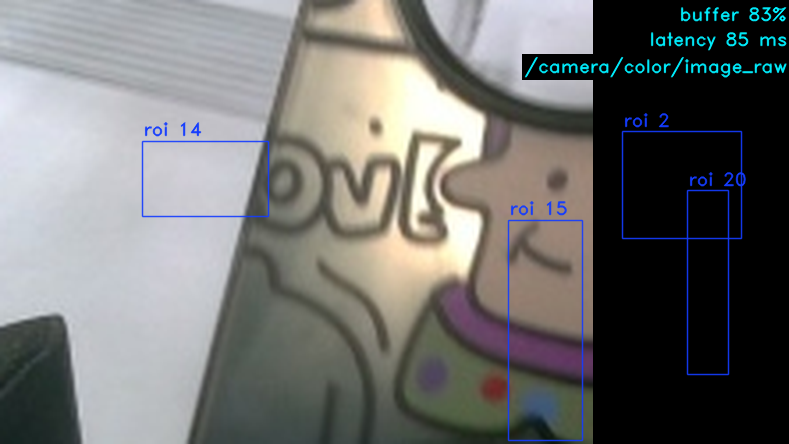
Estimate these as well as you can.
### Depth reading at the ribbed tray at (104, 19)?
377 mm

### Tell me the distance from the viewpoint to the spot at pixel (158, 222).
269 mm

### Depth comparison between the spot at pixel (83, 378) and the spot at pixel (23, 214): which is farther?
The spot at pixel (23, 214)

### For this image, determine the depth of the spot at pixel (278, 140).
117 mm

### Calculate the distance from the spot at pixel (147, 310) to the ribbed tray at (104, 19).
191 mm

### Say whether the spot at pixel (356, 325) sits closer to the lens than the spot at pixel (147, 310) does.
Yes

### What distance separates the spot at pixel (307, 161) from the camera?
115 mm

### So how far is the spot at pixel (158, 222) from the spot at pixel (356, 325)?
170 mm

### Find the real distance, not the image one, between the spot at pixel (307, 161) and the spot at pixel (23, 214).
180 mm

